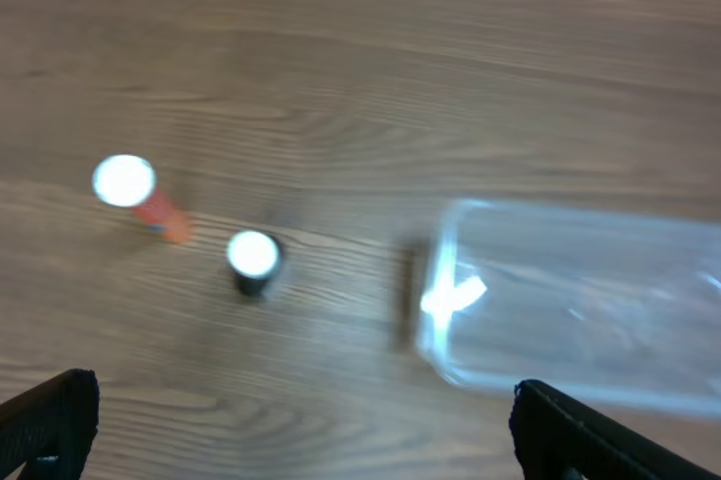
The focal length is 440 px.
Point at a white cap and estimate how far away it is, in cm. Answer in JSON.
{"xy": [124, 178], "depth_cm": 27.8}
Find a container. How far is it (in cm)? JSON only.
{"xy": [576, 299], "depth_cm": 39.7}
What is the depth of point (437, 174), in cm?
42.2
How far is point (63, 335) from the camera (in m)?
0.385
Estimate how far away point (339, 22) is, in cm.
45.8
